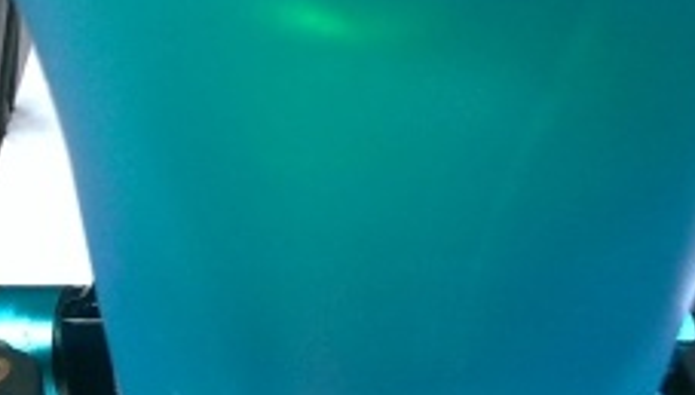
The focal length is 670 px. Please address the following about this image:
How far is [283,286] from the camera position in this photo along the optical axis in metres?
0.049

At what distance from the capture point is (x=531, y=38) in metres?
0.039

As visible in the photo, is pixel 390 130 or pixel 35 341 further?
pixel 35 341

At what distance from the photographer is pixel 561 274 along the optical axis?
0.051 meters

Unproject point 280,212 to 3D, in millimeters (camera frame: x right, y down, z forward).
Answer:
(-5, 1, 45)

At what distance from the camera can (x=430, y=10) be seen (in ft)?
0.123

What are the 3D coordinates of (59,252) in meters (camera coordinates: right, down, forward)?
(-0.127, 0.024, 0.280)

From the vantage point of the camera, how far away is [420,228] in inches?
1.83

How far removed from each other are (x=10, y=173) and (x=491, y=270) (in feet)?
1.040

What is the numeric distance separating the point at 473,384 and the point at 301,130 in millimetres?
28

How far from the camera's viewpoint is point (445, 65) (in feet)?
0.130

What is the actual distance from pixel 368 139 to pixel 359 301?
0.045ft

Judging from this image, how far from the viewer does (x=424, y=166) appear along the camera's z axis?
4.4 centimetres

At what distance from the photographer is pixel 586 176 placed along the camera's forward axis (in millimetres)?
46

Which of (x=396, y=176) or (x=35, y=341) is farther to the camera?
(x=35, y=341)

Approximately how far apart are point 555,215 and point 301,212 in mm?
17

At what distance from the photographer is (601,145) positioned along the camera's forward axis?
0.044 meters

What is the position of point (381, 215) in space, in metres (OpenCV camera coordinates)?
(0.002, 0.001, 0.046)

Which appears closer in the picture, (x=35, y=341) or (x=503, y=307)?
(x=503, y=307)
